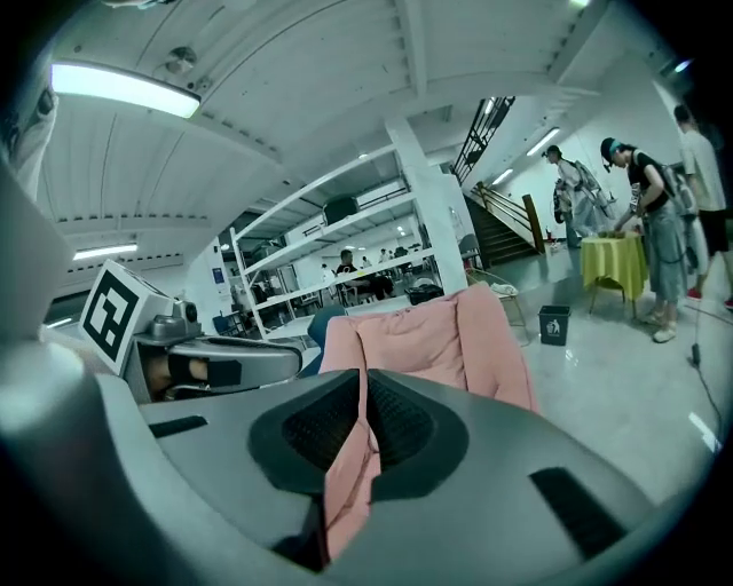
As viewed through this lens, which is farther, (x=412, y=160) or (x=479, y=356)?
(x=412, y=160)

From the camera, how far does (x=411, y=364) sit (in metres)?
0.56

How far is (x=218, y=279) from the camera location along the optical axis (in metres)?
4.02

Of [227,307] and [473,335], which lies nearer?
[473,335]

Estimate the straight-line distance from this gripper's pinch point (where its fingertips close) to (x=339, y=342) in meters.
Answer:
0.57

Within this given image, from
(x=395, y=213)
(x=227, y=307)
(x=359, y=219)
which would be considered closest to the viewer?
(x=359, y=219)

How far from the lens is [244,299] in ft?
15.70

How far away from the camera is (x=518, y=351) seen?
0.34m

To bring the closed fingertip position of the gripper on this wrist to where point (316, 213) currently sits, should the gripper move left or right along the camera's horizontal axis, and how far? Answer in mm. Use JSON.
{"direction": "left", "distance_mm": 578}

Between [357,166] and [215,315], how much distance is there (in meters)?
5.00

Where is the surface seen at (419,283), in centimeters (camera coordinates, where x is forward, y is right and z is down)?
(189.0, 61.3, -6.1)

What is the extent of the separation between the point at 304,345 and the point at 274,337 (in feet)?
2.34

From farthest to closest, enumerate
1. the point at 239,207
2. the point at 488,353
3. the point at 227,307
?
1. the point at 227,307
2. the point at 239,207
3. the point at 488,353

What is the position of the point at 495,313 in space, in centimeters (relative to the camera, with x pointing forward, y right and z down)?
(43.5, 38.2, 7.2)

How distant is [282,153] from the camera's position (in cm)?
186.2

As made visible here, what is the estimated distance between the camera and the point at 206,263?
3.73 meters

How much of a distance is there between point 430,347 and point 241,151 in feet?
8.12

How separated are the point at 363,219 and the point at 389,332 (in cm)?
102.0

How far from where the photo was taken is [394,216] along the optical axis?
5.462 feet

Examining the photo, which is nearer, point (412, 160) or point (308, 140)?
point (412, 160)

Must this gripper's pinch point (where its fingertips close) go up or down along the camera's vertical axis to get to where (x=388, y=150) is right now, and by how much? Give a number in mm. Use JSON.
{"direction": "up", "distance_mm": 1090}

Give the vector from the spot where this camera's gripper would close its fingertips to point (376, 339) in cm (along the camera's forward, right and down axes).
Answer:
(51.1, 4.8, 13.3)

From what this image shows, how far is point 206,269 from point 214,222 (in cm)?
203.3

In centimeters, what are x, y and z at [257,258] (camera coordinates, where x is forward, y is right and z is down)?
(177.3, -123.2, -35.0)

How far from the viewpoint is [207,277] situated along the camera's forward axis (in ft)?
12.23

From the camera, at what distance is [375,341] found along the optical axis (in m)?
0.62

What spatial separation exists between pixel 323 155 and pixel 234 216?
1.87 m
